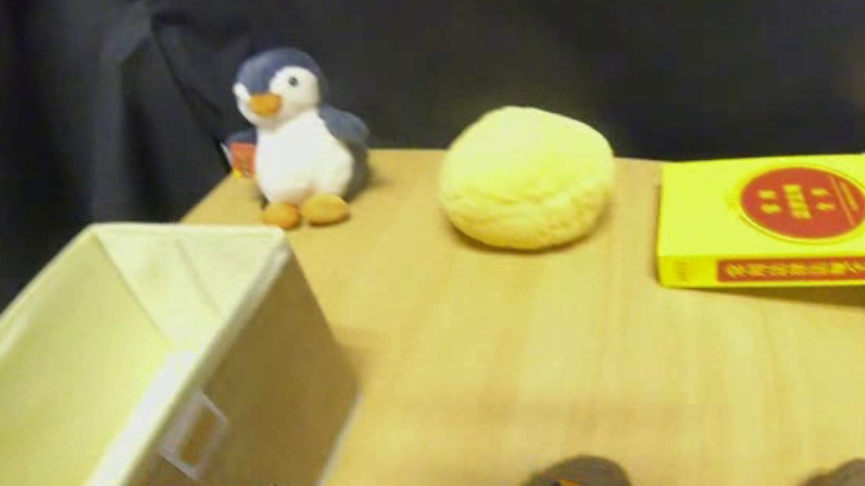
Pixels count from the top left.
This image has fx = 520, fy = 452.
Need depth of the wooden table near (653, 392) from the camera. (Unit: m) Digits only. 0.330
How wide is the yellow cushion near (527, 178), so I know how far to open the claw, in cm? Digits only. 15.9
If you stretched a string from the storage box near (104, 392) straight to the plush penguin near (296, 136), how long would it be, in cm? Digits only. 34.9
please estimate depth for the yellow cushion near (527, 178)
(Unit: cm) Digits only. 41.6
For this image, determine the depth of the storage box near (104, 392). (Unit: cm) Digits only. 34.2
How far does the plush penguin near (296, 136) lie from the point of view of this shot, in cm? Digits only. 51.9
